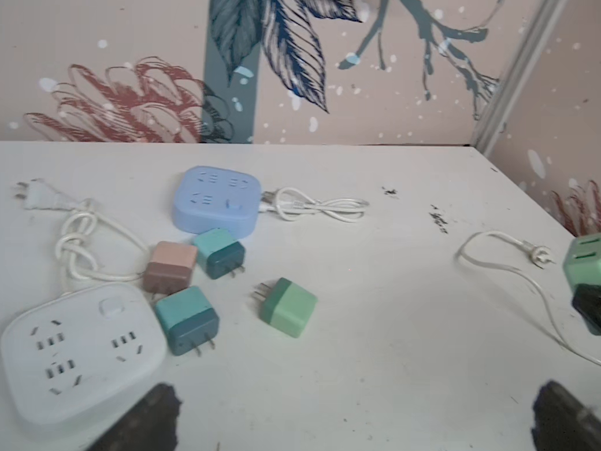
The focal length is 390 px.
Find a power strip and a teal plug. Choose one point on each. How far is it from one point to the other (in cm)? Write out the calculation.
Power strip: at (84, 346), depth ≈ 29.8 cm
Teal plug: at (219, 250), depth ≈ 41.8 cm
Difference in the image plane ≈ 7.9 cm
Depth difference = 41.8 - 29.8 = 12.0 cm
Total distance = √(difference in the image plane² + depth difference²) = √(7.9² + 12.0²) = 14.4 cm
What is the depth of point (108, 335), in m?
0.31
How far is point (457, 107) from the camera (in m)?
0.89
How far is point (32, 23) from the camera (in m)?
0.47
